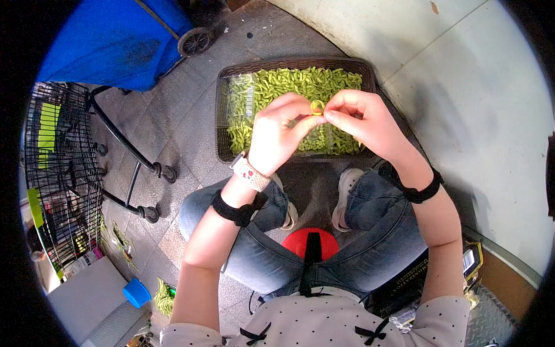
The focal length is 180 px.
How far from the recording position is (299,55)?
0.66 m

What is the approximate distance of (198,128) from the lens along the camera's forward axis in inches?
29.37

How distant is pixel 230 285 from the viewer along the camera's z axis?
2.804 feet

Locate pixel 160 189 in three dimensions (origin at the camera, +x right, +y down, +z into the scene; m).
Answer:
(-0.751, 0.071, 0.821)

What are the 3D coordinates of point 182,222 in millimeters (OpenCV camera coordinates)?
(-204, 84, 281)

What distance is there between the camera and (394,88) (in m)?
0.57

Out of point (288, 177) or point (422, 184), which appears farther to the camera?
point (288, 177)

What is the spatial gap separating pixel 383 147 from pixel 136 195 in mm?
1365

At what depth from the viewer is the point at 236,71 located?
61.9 cm

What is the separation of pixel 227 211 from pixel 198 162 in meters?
0.65

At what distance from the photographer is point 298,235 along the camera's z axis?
76.7 centimetres

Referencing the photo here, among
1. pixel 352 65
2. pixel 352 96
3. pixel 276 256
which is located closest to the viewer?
pixel 352 96

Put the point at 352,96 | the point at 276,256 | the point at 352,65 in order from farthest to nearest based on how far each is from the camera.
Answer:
the point at 352,65
the point at 276,256
the point at 352,96

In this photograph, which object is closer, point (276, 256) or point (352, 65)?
point (276, 256)

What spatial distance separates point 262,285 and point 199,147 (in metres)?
0.66

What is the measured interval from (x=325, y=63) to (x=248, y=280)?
31.38 inches

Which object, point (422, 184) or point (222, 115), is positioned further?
point (222, 115)

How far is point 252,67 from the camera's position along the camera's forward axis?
60.8 centimetres

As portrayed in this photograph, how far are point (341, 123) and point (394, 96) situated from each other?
65.5 cm

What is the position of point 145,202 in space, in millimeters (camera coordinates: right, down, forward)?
(-944, 161, 858)

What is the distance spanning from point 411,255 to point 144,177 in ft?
4.29

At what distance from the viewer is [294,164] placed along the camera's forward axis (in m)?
0.69

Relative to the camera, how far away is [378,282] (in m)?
0.36
